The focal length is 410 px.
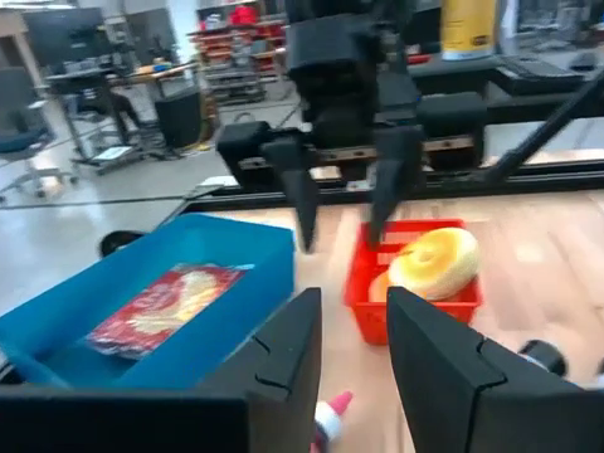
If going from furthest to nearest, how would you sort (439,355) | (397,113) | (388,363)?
(388,363) > (397,113) > (439,355)

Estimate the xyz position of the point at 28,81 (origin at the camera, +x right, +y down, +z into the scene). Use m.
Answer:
(-2.515, -1.337, 3.839)

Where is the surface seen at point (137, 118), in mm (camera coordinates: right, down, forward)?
(-1898, -1245, 4801)

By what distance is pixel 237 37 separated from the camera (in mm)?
5207

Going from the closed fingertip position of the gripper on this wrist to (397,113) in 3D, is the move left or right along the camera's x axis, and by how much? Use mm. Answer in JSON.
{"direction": "right", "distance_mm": 48}

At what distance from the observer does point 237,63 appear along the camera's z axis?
5328mm

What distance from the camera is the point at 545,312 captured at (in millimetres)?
372

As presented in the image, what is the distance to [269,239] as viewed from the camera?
475 millimetres

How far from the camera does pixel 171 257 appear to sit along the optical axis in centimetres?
53.4

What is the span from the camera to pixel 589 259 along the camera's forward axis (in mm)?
430

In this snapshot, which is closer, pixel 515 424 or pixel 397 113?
pixel 515 424

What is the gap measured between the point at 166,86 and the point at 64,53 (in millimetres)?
1338

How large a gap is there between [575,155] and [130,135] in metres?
4.878

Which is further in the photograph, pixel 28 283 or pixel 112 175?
pixel 112 175

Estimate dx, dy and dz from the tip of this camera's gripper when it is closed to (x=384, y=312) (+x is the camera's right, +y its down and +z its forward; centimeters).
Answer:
(5.5, 5.3, 23.4)

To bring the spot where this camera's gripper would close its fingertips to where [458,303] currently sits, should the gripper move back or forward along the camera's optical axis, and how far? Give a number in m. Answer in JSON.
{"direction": "forward", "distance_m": 0.207}

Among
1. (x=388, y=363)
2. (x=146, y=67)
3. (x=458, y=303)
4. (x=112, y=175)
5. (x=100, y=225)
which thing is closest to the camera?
(x=458, y=303)

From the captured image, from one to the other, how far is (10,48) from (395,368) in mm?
6242

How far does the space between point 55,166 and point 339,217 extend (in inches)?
182.64

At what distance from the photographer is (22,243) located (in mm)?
2963

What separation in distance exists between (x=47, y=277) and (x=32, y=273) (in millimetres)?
164

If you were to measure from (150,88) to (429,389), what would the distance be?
527.1 centimetres

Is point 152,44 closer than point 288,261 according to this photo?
No

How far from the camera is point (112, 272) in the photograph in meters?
0.471

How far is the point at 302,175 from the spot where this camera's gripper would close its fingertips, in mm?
169

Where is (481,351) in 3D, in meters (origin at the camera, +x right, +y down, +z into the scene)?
(0.031, 0.021, 0.068)

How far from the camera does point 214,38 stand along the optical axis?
16.887 feet
